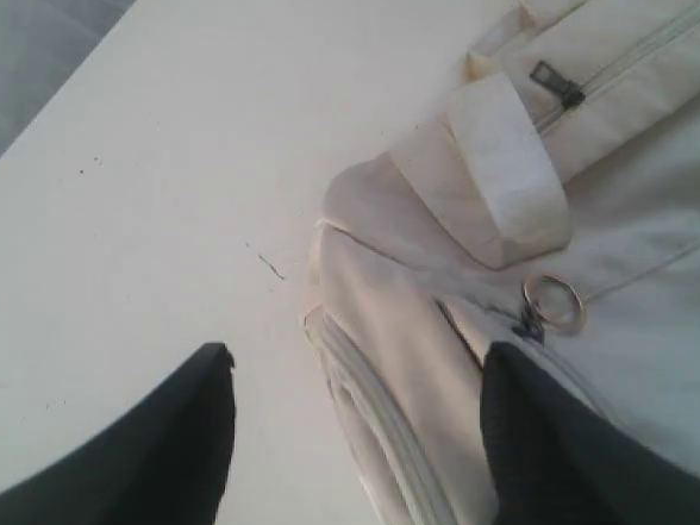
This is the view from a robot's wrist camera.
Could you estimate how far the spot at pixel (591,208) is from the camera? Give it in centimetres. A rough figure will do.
30cm
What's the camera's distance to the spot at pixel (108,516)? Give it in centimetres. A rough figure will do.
6cm
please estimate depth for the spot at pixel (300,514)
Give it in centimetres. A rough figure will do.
40cm
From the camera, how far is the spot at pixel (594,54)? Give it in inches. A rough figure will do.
11in
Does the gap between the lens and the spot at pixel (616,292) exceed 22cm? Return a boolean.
true
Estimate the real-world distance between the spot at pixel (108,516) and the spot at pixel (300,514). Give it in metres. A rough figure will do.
0.36m
